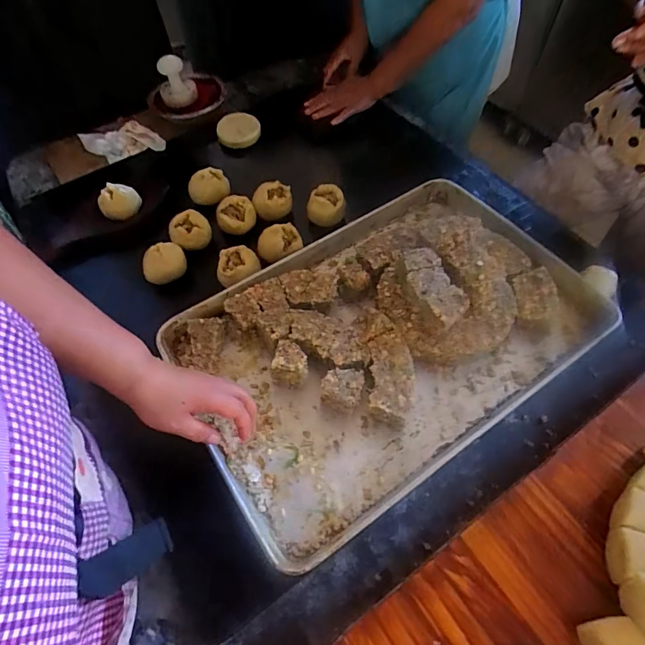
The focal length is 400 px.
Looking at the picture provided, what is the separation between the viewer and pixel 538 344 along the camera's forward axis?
628mm

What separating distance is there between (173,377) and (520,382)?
483 mm

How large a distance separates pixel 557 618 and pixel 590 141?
0.856 metres

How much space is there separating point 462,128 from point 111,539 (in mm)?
1188

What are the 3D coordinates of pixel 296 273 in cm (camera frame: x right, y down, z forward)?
(-4.1, -8.0, 64.9)

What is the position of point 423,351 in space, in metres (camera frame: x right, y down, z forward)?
(0.150, 0.043, 0.594)

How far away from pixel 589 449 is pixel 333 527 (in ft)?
1.113

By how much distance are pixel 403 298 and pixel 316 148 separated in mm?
642

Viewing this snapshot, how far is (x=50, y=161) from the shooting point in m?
1.027

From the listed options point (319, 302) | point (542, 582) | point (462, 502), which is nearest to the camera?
point (542, 582)

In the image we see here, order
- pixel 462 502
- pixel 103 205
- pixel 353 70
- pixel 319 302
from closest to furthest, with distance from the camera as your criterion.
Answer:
pixel 462 502, pixel 319 302, pixel 103 205, pixel 353 70

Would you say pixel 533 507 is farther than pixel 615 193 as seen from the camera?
No

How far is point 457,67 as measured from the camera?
3.119 ft

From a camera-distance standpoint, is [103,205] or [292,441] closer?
[292,441]

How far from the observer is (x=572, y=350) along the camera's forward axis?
601mm

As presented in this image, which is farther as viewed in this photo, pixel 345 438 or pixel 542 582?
pixel 345 438

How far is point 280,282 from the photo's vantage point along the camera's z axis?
638 mm

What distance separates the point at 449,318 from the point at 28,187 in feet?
3.206

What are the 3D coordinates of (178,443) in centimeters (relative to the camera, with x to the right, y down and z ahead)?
(-20.8, 17.5, 57.9)

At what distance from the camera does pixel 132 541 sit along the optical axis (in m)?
0.345

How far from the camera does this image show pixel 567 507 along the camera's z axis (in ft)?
1.579

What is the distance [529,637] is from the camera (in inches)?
16.34

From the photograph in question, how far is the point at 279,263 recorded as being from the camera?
691 mm
